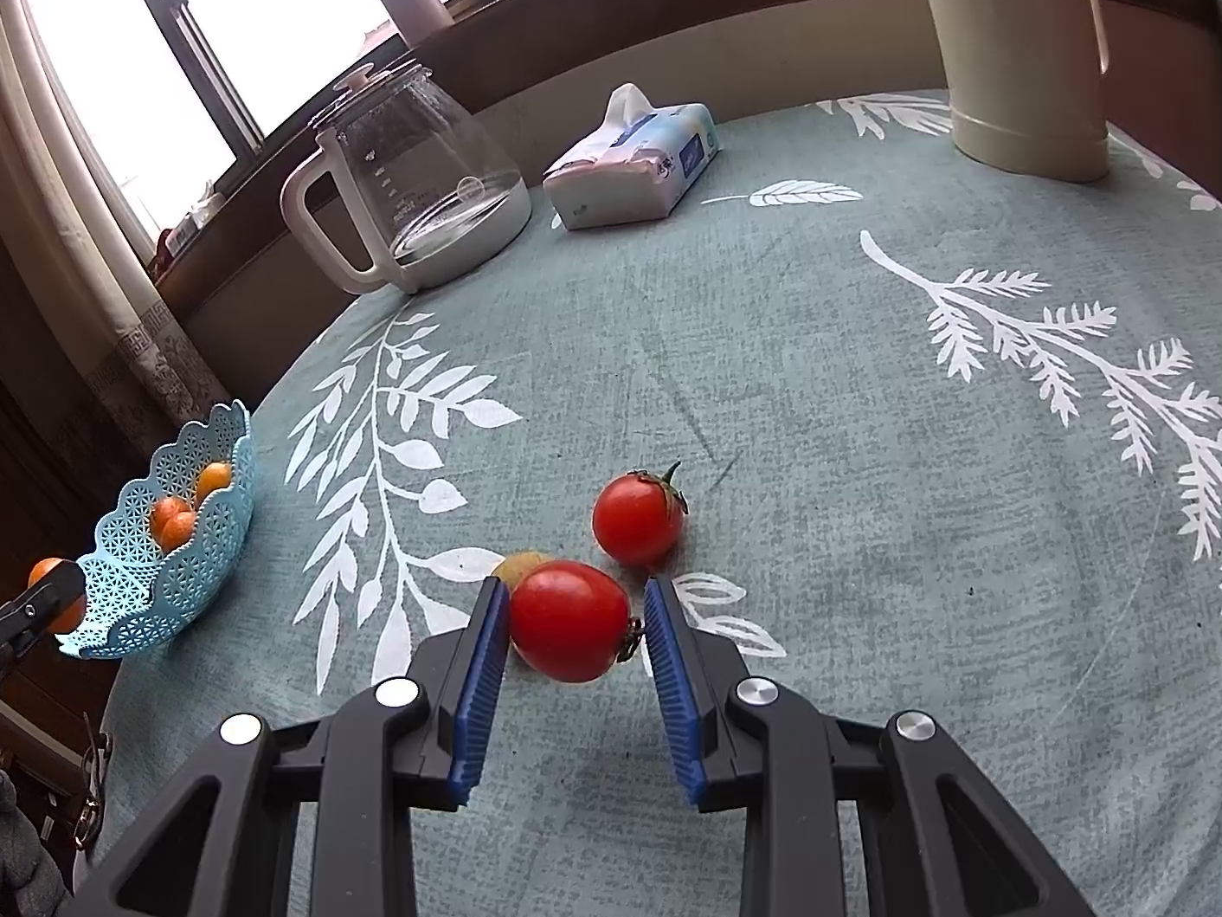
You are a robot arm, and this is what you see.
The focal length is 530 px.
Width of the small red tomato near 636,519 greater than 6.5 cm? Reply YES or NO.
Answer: NO
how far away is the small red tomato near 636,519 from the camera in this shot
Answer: 15.6 cm
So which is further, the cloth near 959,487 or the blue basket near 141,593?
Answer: the blue basket
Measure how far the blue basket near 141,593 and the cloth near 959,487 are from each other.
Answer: 48.3 cm
